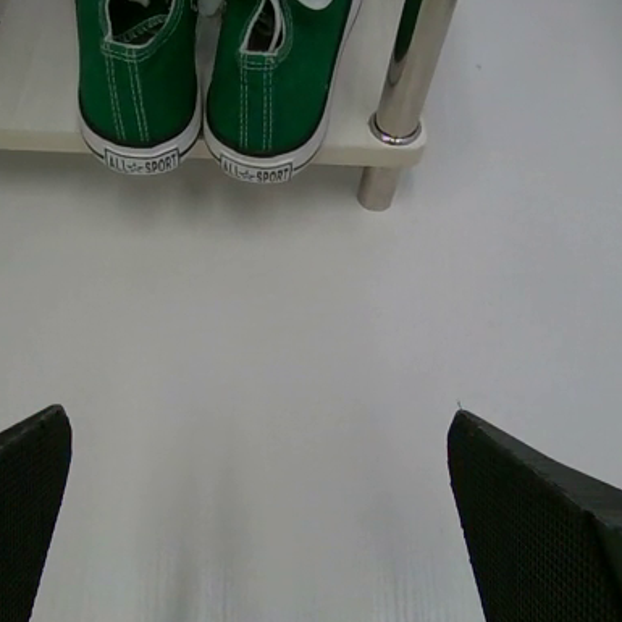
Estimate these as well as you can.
[request] Estimate the distance between the fingertips and the shelf leg near (398, 102). No need to be exact. Use a full sentence.
[reply] The separation between the fingertips and the shelf leg near (398, 102) measures 261 mm.
